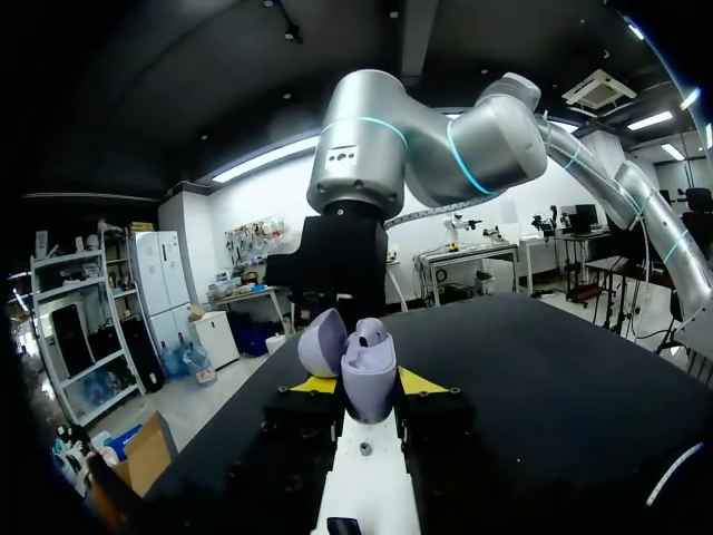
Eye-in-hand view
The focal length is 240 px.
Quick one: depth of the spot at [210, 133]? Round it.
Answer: 2.4 m.
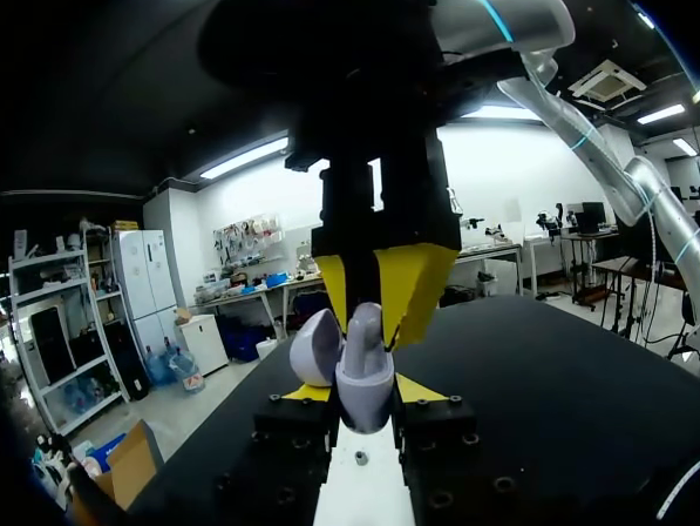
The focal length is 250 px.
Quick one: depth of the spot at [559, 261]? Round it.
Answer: 2.7 m.
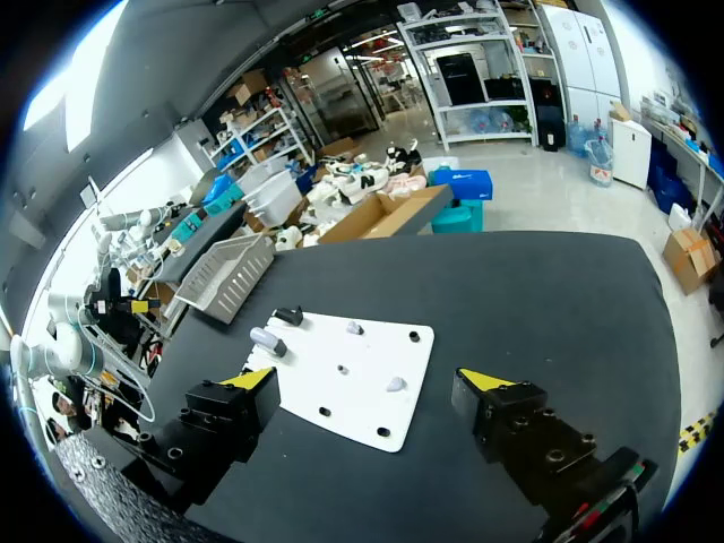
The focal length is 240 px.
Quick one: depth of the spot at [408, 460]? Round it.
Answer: 0.2 m.
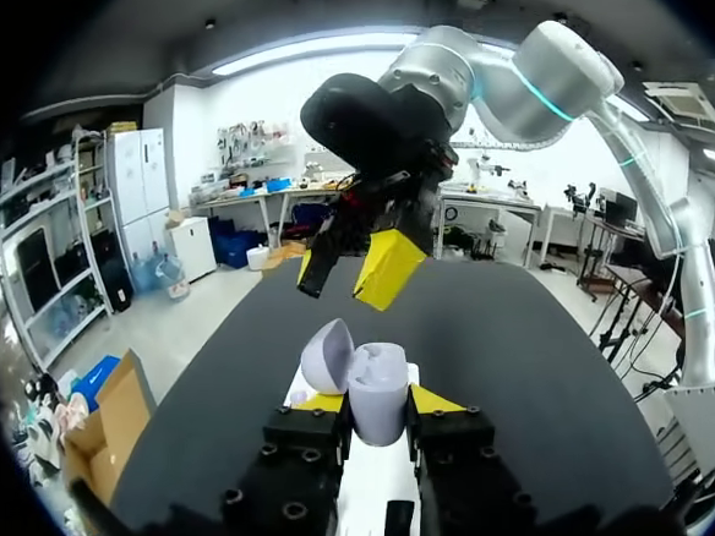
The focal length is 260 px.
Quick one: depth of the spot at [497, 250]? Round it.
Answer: 2.7 m.
